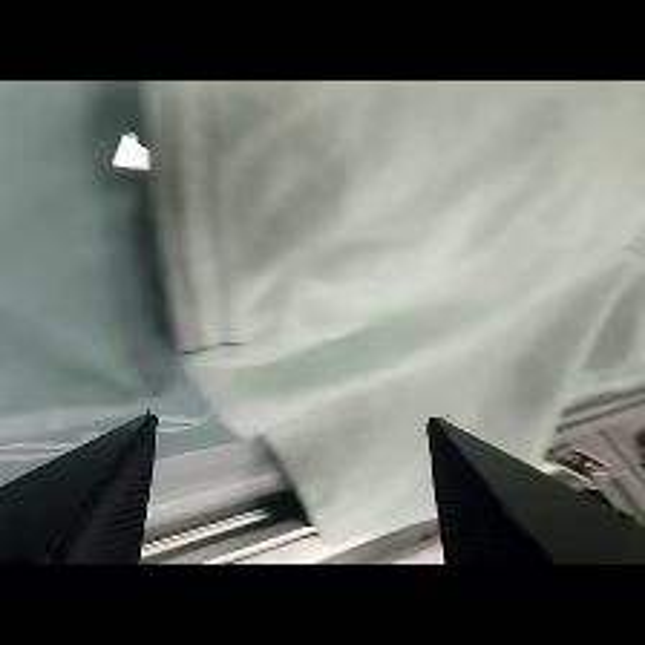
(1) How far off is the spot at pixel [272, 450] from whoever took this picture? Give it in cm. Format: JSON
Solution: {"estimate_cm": 25.8}
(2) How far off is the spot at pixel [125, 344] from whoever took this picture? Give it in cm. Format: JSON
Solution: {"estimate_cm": 17.3}
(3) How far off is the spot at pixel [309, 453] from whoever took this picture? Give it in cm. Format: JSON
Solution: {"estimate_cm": 27.3}
